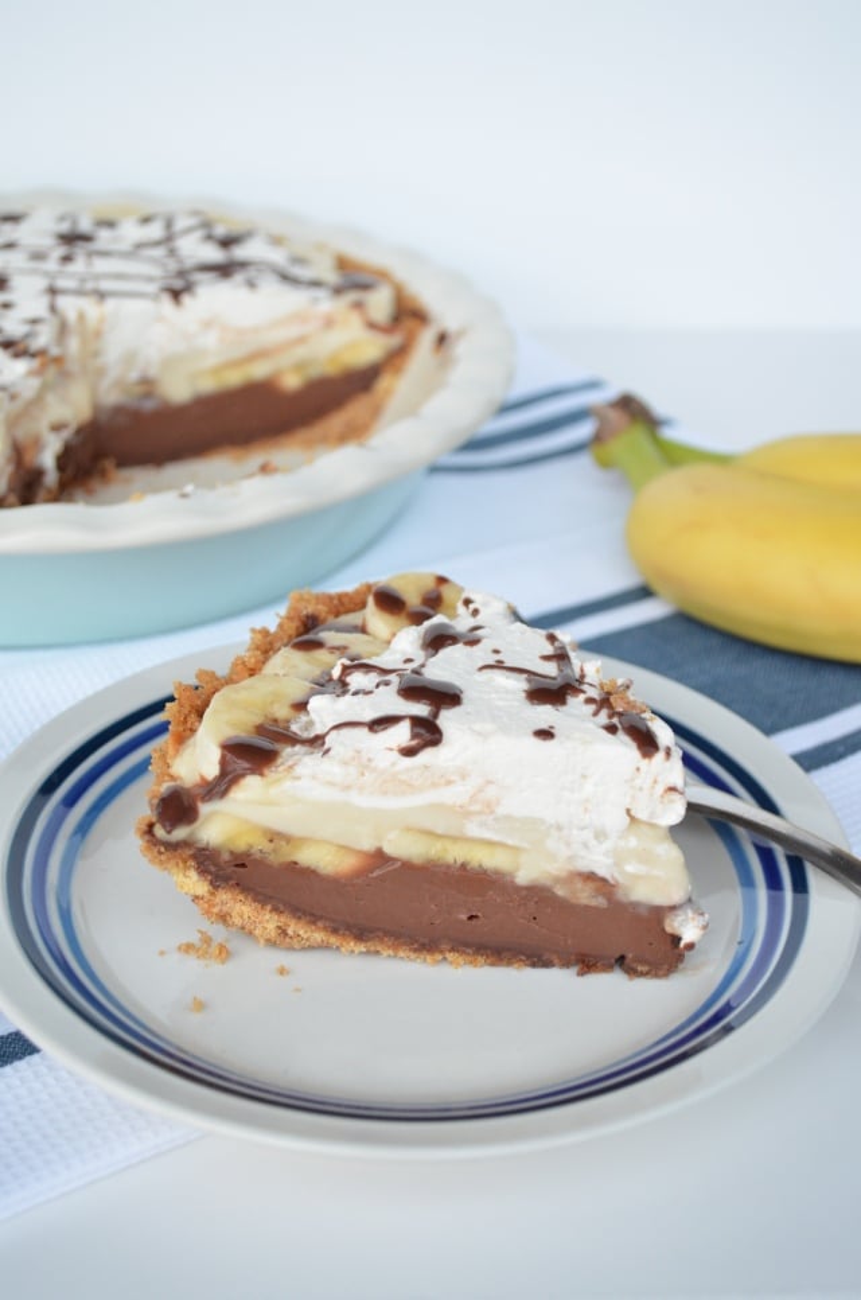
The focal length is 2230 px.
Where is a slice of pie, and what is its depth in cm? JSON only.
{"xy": [427, 791], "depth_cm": 46.1}
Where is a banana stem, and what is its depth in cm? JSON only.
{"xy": [647, 431], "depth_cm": 69.9}
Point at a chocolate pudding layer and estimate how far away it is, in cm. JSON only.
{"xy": [440, 914], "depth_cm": 47.1}
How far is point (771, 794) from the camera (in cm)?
49.3
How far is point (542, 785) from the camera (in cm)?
45.9
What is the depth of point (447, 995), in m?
0.46
